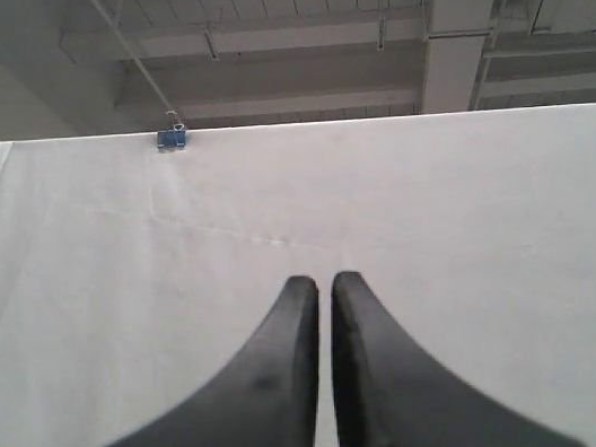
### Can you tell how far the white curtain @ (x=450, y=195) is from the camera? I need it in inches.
36.3 inches

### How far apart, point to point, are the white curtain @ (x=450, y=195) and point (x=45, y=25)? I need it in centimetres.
447.2 centimetres

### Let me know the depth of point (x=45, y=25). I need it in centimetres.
443.8 centimetres

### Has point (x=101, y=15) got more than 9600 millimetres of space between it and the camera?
No

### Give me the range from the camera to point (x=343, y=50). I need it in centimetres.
485.4 centimetres

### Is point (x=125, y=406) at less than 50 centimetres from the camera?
No

